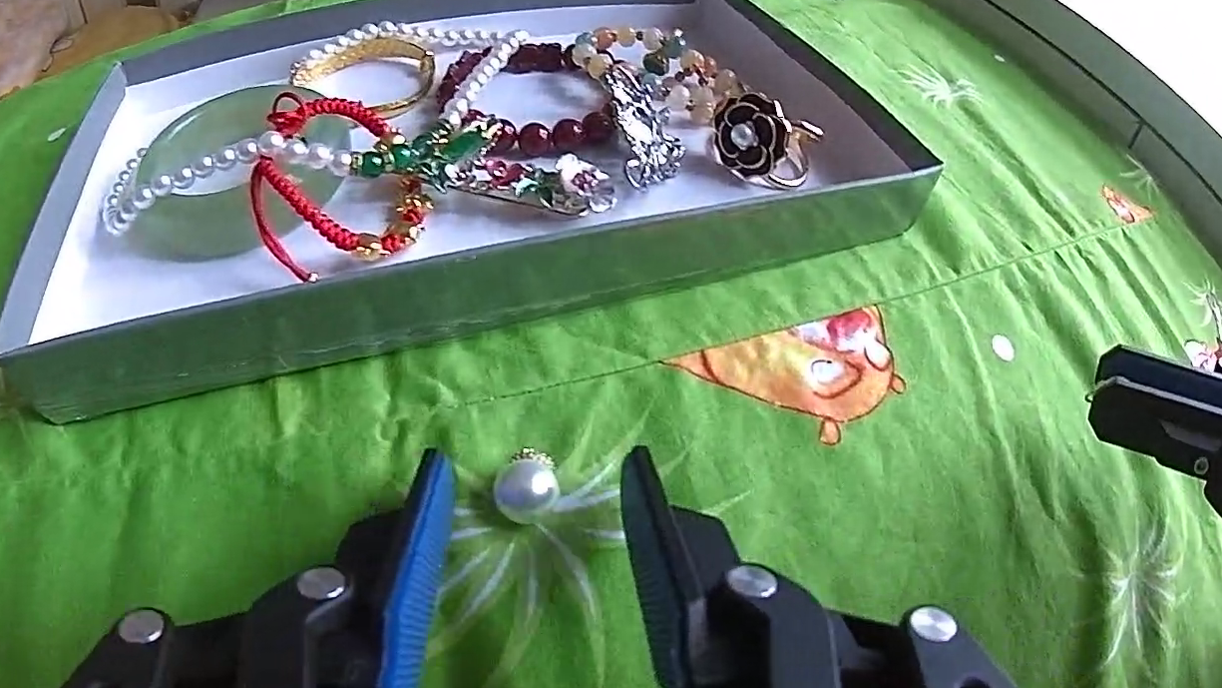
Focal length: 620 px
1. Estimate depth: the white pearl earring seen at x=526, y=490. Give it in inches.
4.8
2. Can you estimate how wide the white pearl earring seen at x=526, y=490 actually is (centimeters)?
1.5
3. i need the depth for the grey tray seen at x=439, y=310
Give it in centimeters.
14.7
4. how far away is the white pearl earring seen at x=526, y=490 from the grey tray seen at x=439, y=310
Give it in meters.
0.049
